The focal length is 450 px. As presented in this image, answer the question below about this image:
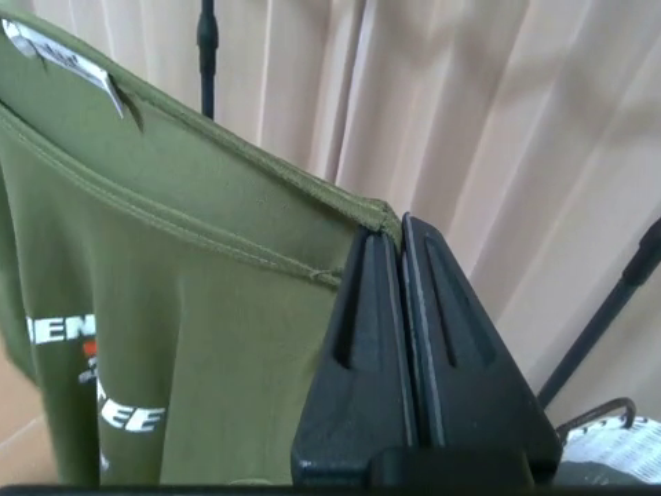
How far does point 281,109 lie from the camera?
0.96 m

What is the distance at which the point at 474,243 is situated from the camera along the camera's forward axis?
906 millimetres

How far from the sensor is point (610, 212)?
718 mm

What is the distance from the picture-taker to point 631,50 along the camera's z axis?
1.962 ft

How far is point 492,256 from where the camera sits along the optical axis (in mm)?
891

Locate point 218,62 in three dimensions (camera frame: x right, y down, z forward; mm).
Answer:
(-237, -394, 983)

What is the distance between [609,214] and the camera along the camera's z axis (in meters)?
0.72

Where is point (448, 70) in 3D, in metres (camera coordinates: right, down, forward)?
(0.200, -0.298, 0.749)

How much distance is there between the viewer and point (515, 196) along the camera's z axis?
802mm

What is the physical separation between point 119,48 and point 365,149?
2.281 feet

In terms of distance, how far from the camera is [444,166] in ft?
2.73

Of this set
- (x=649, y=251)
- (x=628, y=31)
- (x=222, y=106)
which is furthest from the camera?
(x=222, y=106)

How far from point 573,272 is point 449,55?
451mm

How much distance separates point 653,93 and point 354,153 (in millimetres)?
517

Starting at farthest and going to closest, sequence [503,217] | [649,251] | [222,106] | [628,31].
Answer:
1. [222,106]
2. [503,217]
3. [628,31]
4. [649,251]

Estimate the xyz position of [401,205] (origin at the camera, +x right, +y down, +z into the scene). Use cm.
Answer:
(15.2, -8.7, 94.5)

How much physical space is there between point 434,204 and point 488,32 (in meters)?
0.32

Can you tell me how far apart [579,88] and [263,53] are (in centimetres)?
62.5

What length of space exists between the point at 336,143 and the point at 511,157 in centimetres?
35.9

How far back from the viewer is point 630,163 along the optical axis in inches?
26.18

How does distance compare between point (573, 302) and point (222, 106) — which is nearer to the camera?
point (573, 302)

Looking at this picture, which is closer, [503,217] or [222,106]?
[503,217]

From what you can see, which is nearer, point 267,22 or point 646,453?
point 646,453
